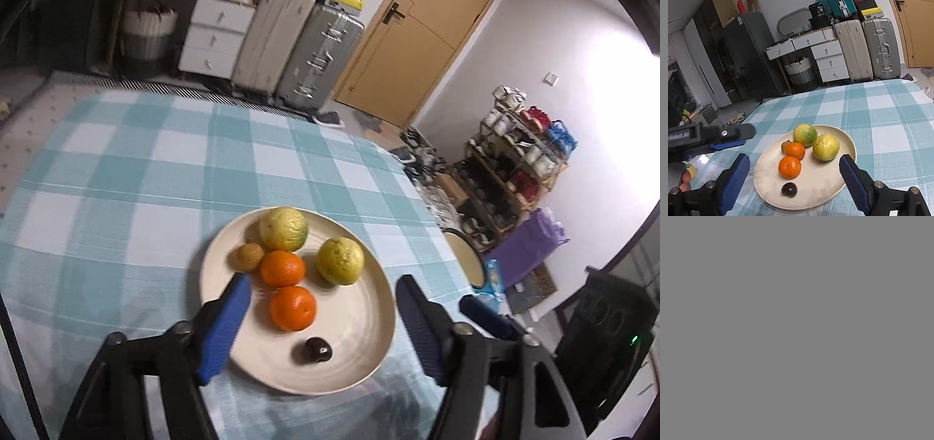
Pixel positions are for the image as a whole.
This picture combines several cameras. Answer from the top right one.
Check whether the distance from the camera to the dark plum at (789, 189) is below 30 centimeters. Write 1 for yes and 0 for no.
1

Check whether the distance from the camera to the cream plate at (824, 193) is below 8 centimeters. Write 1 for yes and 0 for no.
0

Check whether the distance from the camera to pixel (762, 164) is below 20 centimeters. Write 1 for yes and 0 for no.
0

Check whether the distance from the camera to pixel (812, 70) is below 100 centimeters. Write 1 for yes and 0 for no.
0

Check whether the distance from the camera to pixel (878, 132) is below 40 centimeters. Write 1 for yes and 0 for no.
1

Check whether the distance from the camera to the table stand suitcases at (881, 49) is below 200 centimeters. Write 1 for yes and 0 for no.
1

